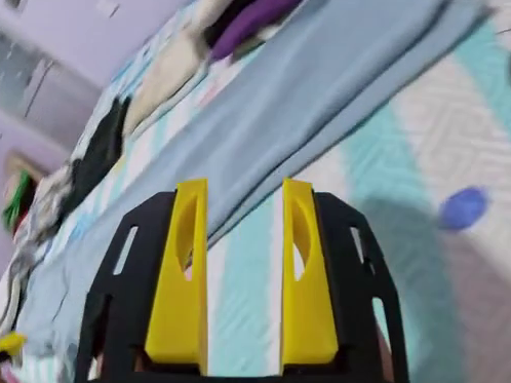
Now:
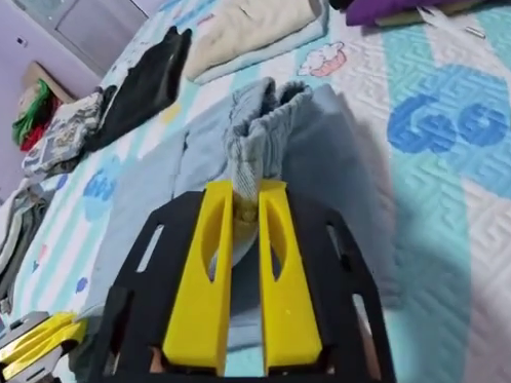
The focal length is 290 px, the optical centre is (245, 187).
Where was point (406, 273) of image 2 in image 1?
[241, 215]
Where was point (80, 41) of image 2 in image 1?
[49, 125]
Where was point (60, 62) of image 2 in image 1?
[34, 147]
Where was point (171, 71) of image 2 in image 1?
[116, 133]
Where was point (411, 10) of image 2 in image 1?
[253, 35]
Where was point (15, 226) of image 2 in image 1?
[15, 289]
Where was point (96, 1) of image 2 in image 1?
[55, 86]
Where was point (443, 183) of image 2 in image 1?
[265, 148]
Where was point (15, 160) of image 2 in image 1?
[9, 244]
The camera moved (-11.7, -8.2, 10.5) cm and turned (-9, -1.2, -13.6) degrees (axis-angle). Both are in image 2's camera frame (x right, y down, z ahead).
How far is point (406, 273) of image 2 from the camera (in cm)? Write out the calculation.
Same point in image 1: (241, 215)
Lens distortion: too large to triangulate
Depth ≈ 18.9 cm
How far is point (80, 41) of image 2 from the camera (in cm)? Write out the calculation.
Same point in image 1: (49, 125)
Lens distortion: too large to triangulate
Depth ≈ 165.8 cm
